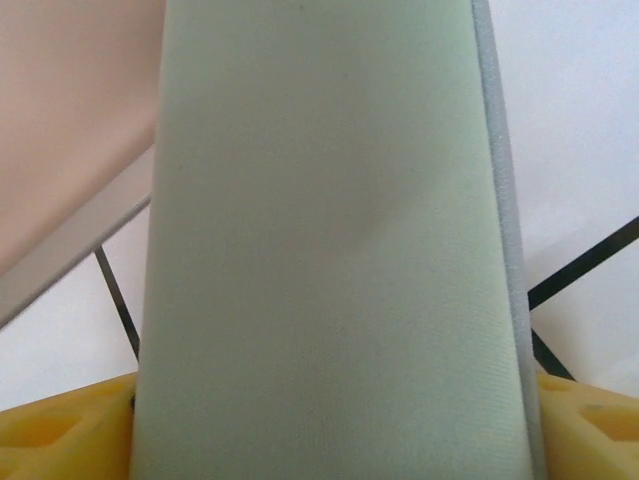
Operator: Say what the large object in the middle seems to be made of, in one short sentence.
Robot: It seems to have a smooth, matte covering, perhaps fabric or soft plastic, though the exact material isn't clear.
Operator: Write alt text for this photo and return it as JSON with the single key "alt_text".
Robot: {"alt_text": "Close-up of a pale grey-green flat object between yellow gripper parts, with a white surface and dark lines behind it"}
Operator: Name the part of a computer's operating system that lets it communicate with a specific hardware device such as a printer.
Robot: A device driver
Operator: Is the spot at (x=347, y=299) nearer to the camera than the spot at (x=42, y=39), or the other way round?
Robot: Closer: the spot at (x=347, y=299)
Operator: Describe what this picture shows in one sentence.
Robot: A pale grey-green flat object with a light grey edge fills the middle of a close-up view, with yellow gripper parts at the lower corners and a white surface crossed by dark lines behind it.
